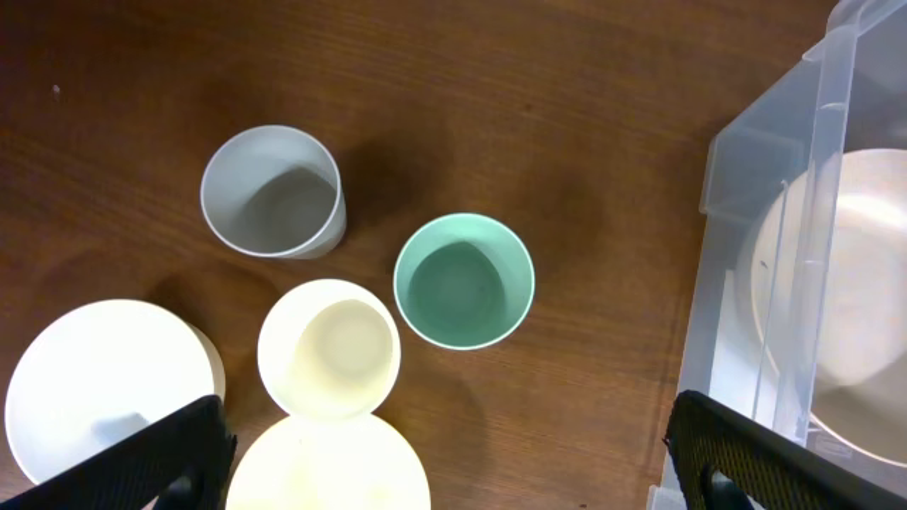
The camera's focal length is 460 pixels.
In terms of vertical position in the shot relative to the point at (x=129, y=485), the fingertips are further up.
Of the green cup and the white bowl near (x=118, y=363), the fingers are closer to the green cup.
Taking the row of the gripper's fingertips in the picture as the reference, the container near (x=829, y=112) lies above it.
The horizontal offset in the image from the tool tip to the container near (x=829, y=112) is 18.1 cm right.
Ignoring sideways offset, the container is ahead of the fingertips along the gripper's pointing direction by 15.7 cm.
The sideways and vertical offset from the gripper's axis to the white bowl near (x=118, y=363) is 23.3 cm left and 13.3 cm down.
